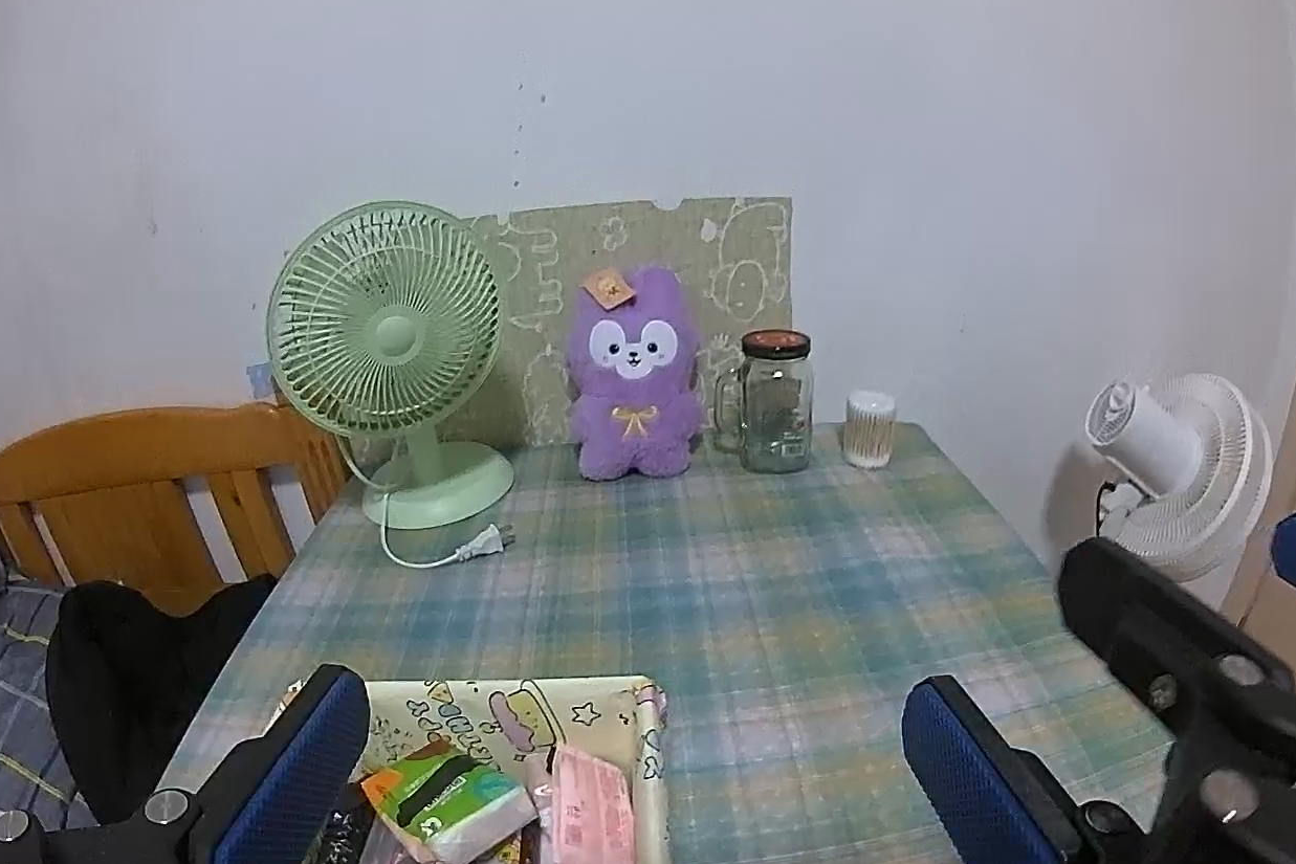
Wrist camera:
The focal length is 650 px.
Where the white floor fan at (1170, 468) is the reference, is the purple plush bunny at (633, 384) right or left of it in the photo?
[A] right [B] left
[B]
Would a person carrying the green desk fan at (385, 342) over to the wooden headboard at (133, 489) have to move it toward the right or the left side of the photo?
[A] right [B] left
[B]
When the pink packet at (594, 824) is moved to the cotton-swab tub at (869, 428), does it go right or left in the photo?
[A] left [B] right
[B]
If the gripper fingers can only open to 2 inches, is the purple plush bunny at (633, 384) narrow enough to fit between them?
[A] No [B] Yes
[A]
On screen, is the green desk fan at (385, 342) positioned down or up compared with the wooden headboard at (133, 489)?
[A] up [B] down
[A]
